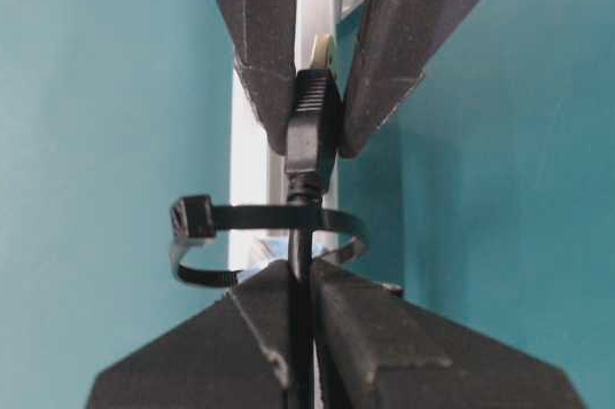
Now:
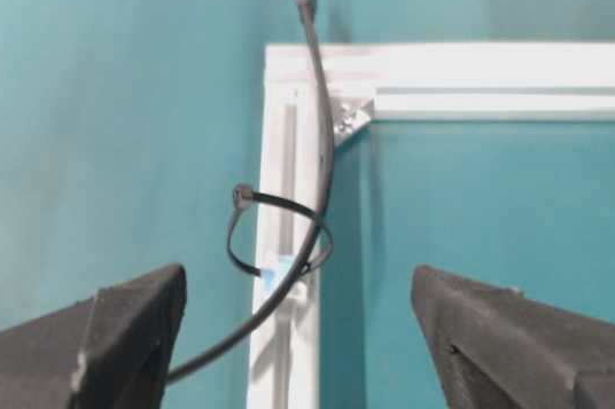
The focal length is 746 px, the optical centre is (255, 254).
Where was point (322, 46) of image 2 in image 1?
out of view
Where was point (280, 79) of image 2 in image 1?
out of view
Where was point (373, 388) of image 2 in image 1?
out of view
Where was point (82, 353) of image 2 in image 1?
on the gripper
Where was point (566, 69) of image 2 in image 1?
out of view
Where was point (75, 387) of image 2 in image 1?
on the gripper
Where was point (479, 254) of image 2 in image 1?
[574, 185]
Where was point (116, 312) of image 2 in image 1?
on the gripper
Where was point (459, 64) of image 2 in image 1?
out of view
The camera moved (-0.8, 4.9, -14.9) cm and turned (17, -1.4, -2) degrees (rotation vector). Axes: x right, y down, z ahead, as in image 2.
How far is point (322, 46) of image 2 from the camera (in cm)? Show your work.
In image 1: out of view, so can't triangulate
Depth ≈ 40.5 cm
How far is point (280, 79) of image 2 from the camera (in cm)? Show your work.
In image 1: out of view, so can't triangulate
Depth ≈ 40.0 cm
